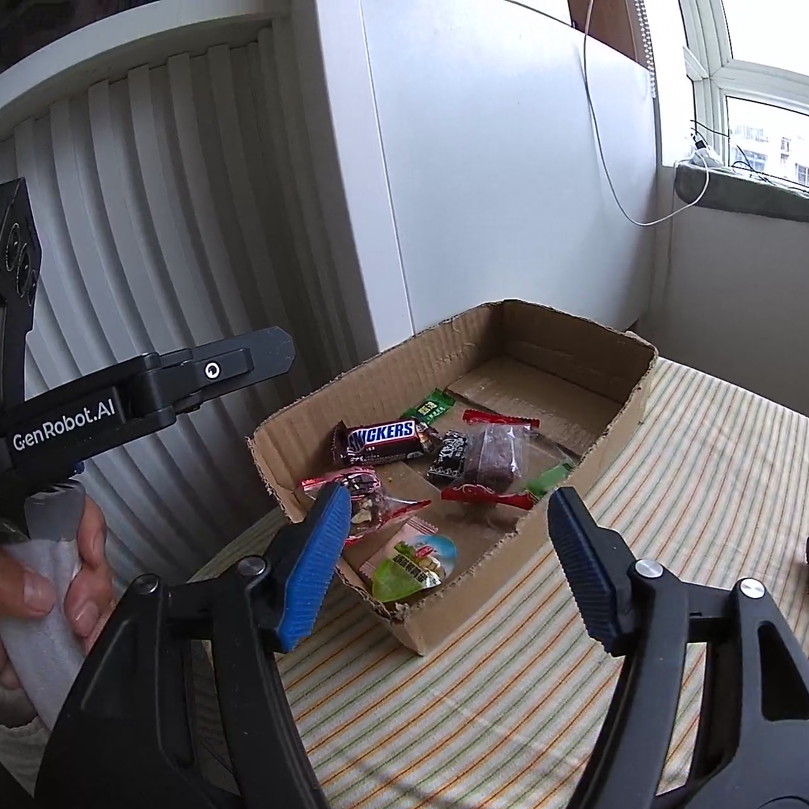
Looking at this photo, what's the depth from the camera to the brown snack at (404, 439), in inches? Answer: around 10 inches
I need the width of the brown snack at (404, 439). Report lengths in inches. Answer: around 1 inch
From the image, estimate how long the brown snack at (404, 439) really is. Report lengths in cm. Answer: around 7 centimetres
